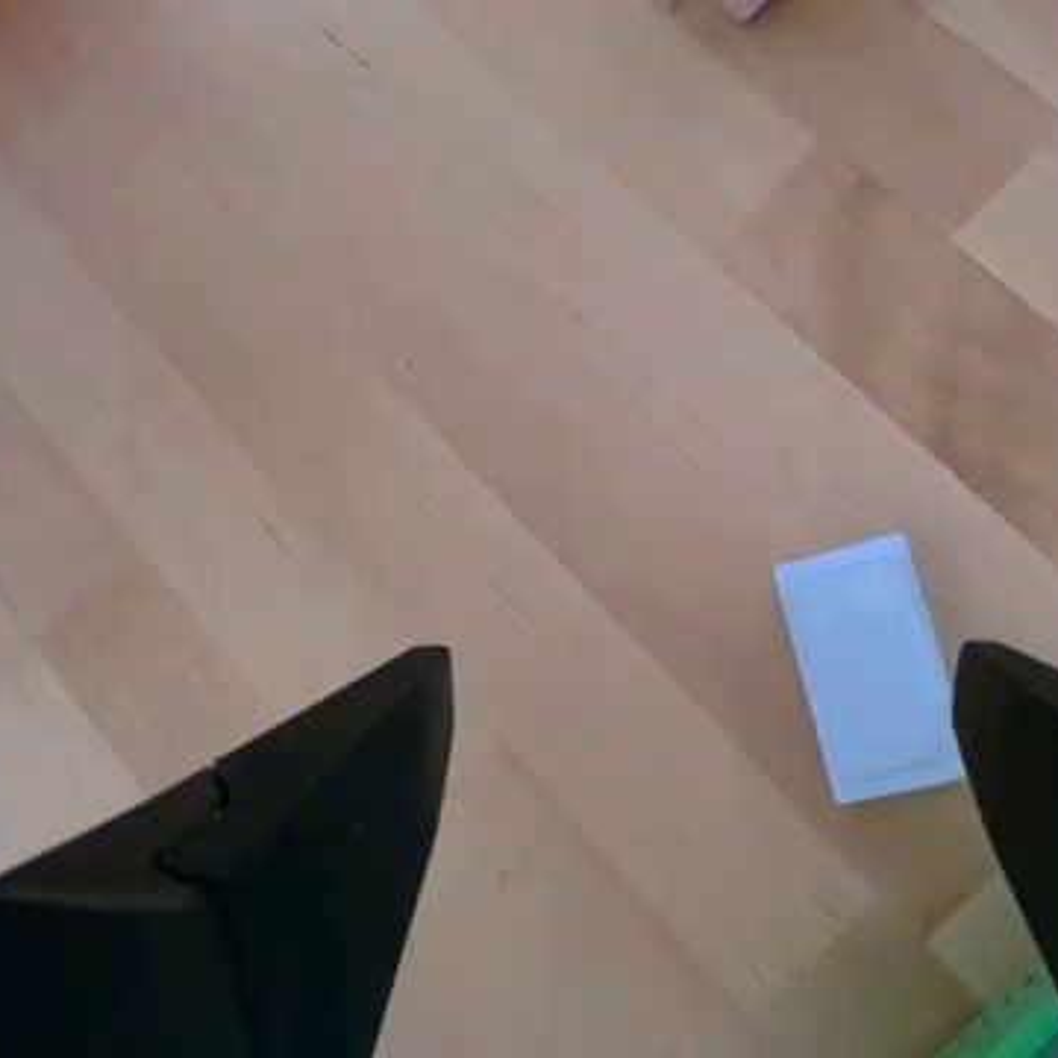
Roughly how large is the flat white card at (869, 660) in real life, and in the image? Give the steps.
Physical size ≈ 6.2 cm
Edge pixels: (839, 547), (905, 791)
Size in the image = sqrt((905 - 839)^2 + (791 - 547)^2) = 253 px
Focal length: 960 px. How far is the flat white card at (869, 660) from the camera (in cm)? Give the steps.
Distance = focal length * physical size / size in the image = 960 * 6.2 / 253 = 23.5 cm
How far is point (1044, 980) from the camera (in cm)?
21.5
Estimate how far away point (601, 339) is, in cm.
28.2
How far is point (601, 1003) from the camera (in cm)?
25.6
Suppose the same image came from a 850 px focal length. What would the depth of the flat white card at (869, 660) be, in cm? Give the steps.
Distance = focal length * physical size / size in the image = 850 * 6.2 / 253 = 20.8 cm
